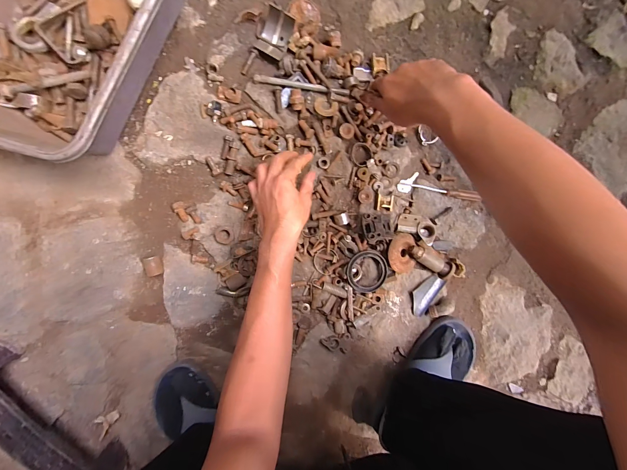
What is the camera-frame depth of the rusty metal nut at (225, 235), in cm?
48.7
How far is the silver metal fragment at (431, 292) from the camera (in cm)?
54.2
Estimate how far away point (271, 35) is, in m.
0.46
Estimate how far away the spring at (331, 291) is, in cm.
51.8
